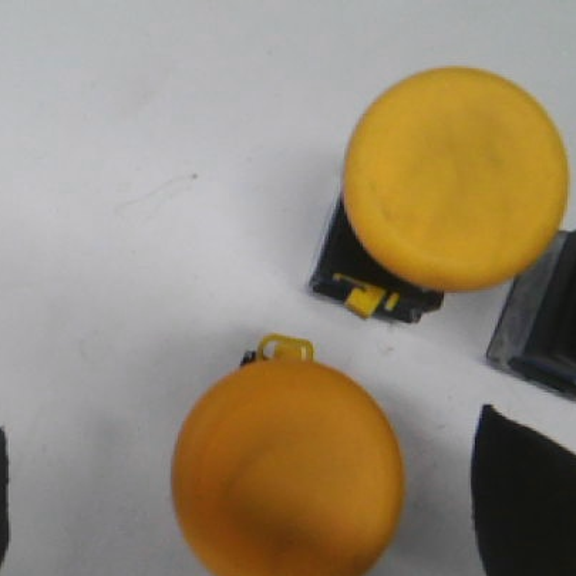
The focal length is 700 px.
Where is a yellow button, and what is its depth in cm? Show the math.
Pixel: (457, 167)
Edge pixels: (344, 178), (566, 178)
Apparent span = 566 − 344 = 222 px
Physical span ≈ 3.7 cm
Distance = focal length × physical span / apparent span = 700 × 3.7 / 222 = 11.7 cm
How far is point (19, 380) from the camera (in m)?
0.187
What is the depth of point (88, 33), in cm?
19.6
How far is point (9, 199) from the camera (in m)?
0.191
